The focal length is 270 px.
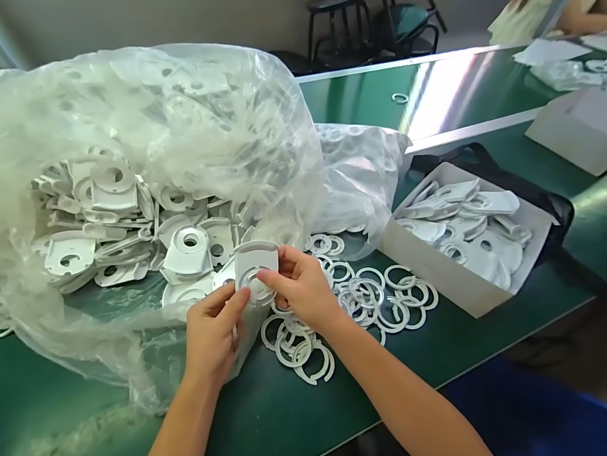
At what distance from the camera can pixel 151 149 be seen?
405 mm

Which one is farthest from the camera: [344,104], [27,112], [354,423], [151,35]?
[344,104]

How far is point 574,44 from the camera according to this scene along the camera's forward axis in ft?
4.118

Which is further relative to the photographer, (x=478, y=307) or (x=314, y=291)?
(x=478, y=307)

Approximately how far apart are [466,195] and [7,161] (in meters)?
0.713

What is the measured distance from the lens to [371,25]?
165.6 centimetres

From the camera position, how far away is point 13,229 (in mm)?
388

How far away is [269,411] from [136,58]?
24.49 inches

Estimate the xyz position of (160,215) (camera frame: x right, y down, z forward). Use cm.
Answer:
(-24.8, -2.1, 47.1)

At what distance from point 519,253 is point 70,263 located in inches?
28.50

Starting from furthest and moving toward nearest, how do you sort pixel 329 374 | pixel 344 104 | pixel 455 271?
pixel 344 104, pixel 455 271, pixel 329 374

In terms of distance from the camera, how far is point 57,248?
0.430 m

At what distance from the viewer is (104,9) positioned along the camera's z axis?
1533 mm

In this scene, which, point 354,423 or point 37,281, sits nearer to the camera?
point 354,423

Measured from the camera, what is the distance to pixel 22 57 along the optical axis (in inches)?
50.84

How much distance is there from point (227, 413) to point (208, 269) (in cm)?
20.9

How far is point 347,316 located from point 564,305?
16.65 inches

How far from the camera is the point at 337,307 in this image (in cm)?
34.3

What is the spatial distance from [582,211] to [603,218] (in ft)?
0.124

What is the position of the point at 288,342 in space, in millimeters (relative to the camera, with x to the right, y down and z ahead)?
(-22, 169, 402)

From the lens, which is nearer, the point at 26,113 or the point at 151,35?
the point at 26,113

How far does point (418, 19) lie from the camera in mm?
1660

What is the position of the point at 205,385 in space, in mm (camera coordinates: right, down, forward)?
(-110, 178, 305)
